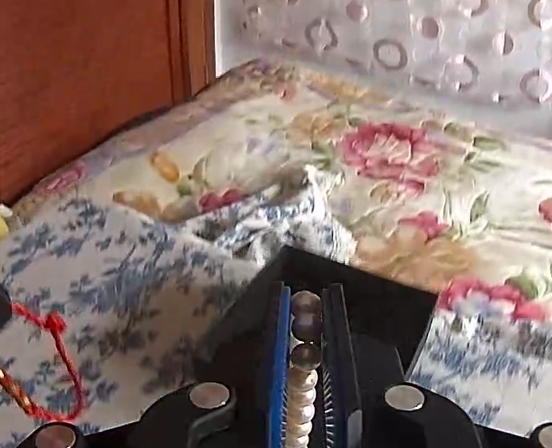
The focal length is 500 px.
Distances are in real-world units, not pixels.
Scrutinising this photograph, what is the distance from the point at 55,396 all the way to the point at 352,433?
1.066 feet

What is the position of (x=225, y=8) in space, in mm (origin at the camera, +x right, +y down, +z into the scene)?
(-259, -1057, 2278)

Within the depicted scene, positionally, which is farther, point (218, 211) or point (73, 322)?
point (218, 211)

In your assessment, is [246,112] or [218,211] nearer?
[218,211]

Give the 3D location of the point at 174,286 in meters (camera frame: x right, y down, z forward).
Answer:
(-0.090, 0.056, 0.432)

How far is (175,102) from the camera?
1.457 m

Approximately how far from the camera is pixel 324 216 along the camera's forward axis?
0.968 meters

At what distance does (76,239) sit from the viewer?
1.585ft

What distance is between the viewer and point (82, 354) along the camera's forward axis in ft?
1.202

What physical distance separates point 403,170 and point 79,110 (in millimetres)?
796

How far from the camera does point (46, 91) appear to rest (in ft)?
3.338

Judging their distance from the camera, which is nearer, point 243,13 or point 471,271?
point 471,271

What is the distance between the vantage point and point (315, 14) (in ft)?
6.842

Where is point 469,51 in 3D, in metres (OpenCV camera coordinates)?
(0.798, -0.703, 1.850)

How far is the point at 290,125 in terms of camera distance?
1.297 metres

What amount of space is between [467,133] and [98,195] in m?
0.943

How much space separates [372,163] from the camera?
1.150 m

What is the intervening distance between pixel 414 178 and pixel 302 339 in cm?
103.5

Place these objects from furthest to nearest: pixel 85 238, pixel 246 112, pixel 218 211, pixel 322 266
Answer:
pixel 246 112 > pixel 218 211 > pixel 85 238 > pixel 322 266

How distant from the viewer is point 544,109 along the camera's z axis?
1.820 m

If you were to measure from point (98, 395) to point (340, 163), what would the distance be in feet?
2.963

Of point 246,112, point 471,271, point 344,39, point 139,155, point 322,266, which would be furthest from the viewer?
point 344,39

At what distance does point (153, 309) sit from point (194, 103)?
1.015 m
